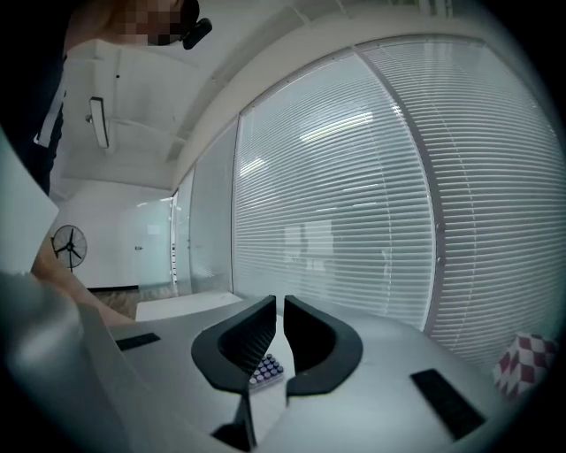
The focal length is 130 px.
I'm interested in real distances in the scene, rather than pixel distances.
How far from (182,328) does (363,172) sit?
0.918 meters

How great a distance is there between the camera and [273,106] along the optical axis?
0.657m

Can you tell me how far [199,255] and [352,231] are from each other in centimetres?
134.6

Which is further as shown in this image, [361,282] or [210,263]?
[210,263]

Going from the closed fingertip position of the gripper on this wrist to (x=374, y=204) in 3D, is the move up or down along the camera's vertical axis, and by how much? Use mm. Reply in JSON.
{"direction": "up", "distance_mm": 131}

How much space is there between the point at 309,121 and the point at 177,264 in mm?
2576

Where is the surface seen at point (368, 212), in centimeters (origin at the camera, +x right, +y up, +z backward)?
(28.5, 5.2, -40.2)

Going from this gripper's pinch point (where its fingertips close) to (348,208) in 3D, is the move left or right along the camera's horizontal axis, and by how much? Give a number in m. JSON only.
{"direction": "right", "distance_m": 0.237}

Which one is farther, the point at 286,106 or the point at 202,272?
the point at 202,272

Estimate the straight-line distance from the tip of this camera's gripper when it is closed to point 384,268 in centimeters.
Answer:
43.4

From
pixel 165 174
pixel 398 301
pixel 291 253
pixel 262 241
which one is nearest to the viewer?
pixel 398 301

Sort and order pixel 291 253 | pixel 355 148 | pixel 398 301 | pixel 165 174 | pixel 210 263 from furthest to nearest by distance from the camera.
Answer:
pixel 165 174 > pixel 210 263 > pixel 291 253 > pixel 355 148 > pixel 398 301

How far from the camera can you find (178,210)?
1808 millimetres

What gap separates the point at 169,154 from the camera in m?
2.295

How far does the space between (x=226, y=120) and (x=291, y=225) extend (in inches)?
47.80

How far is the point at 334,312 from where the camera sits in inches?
17.97

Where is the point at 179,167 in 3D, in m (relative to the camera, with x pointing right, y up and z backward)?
(-1.903, 1.120, -1.987)

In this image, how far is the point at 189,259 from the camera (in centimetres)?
141.0

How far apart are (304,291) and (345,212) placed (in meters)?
0.361

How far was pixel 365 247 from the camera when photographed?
406mm

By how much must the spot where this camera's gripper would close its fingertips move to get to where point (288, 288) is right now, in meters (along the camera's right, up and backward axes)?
(0.033, -0.226, -0.476)

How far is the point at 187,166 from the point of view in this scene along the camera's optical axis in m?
1.646

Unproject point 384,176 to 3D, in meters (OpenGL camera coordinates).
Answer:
(0.336, 0.172, -0.366)

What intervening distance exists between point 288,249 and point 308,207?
8.01 inches

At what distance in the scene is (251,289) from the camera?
2.391ft

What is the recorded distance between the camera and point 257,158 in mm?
717

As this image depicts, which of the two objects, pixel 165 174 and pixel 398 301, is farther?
pixel 165 174
